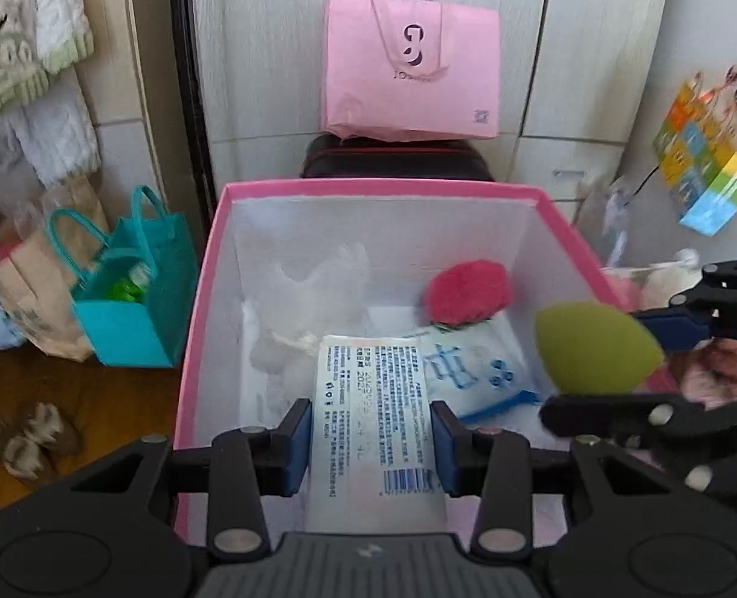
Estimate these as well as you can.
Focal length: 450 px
Of the spot at x=556, y=182 and the spot at x=565, y=107, is the latter farther from the camera? Reply YES or NO.
NO
Find out if the spot at x=395, y=134 is farther than 2 m from the camera
Reply YES or NO.
NO
Work out how much farther the spot at x=708, y=259 lies from the camera than the spot at x=143, y=490 does.
0.699 m
Q: distance between the spot at x=565, y=107 and the spot at x=143, y=490?
1.116 m
Check whether the spot at x=74, y=245 lies at a greater depth than the spot at x=130, y=417. Reply YES or NO.
NO
